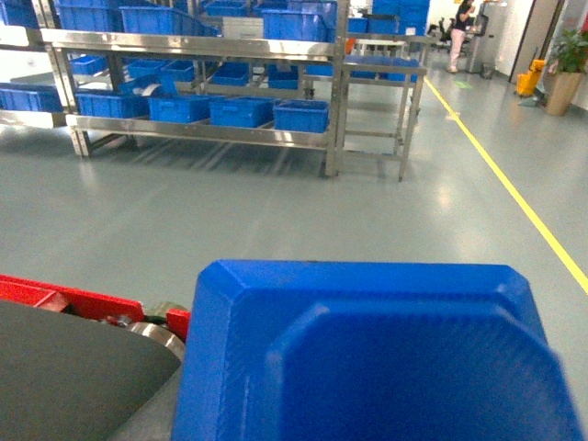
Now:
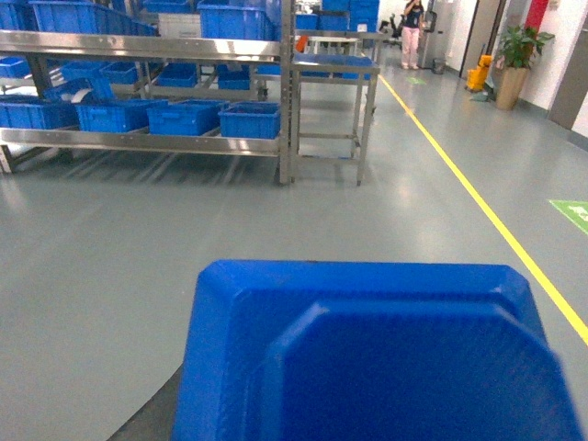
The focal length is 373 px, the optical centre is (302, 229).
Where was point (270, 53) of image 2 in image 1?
[324, 54]
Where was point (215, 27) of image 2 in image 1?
[276, 29]
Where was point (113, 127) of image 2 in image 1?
[179, 118]
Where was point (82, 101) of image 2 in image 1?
[151, 95]
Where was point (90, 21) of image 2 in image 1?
[167, 24]
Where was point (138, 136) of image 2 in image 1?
[200, 126]
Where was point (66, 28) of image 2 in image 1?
[147, 30]
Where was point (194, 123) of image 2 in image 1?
[250, 116]
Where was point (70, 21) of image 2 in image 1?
[151, 24]
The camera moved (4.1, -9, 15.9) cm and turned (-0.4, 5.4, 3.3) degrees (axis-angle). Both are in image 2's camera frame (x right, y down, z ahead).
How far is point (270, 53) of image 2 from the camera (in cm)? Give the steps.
Match in image 1: (324, 54)
Lens distortion: small
With the camera's turn undone = (324, 54) rotated by (0.4, -5.4, -3.3) degrees = (279, 51)
Shift in x = 279 - 270 = 9 px, too small to triangulate
Estimated depth ≈ 200.0 cm
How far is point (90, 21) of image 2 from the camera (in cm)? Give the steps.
Match in image 1: (167, 24)
Lens distortion: small
With the camera's turn undone = (167, 24) rotated by (0.4, -5.4, -3.3) degrees = (113, 21)
Shift in x = 113 - 90 = 23 px
Pixels from centre = 113 - 302 = -189 px
Depth = (focal length · move right - pixels from centre · move ahead) / shift = (373 · 4.1 - (-189) · 15.9) / 23 = (1529.3 - (-3005.1)) / 23 = 4534.4 / 23 = 197.1 cm
